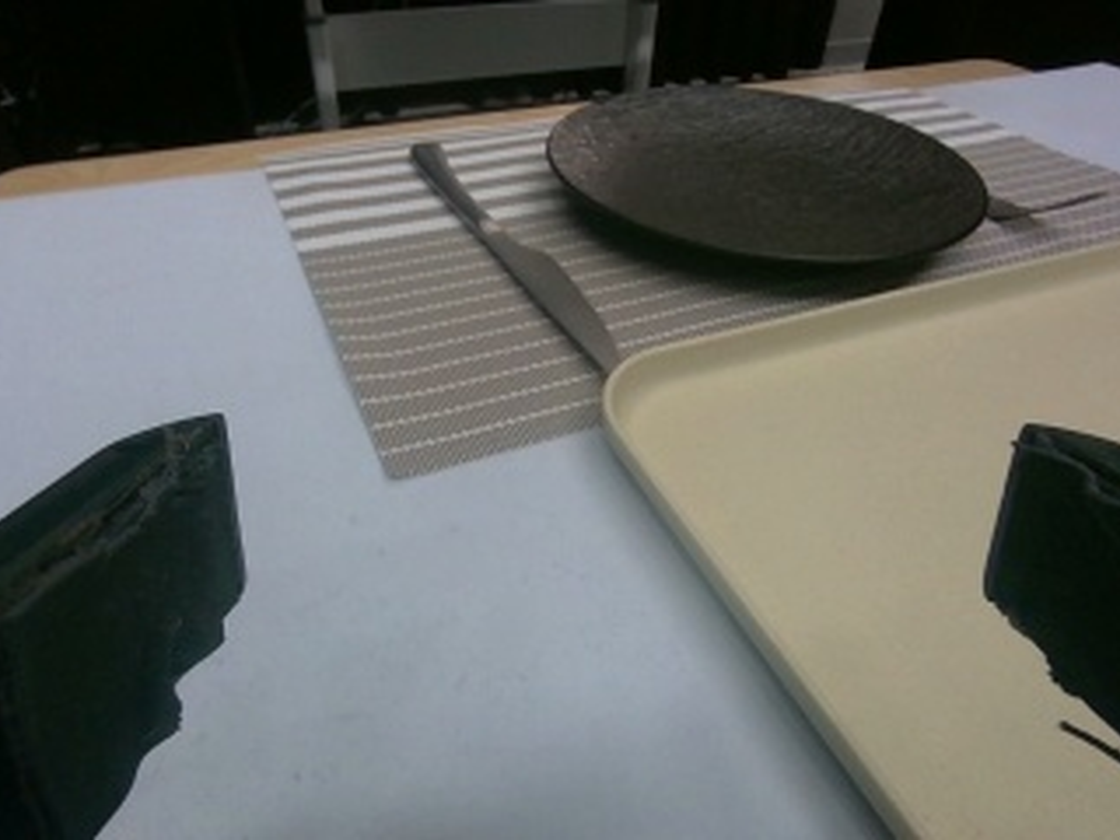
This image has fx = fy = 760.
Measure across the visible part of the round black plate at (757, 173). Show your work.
Real size ≈ 20.2 cm
Opposite edges: (547, 144), (984, 206)
Size in pixels = sqrt((984 - 547)^2 + (206 - 144)^2) = 441 px
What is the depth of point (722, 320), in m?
0.30
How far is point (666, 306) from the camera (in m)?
0.31
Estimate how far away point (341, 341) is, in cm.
28.0
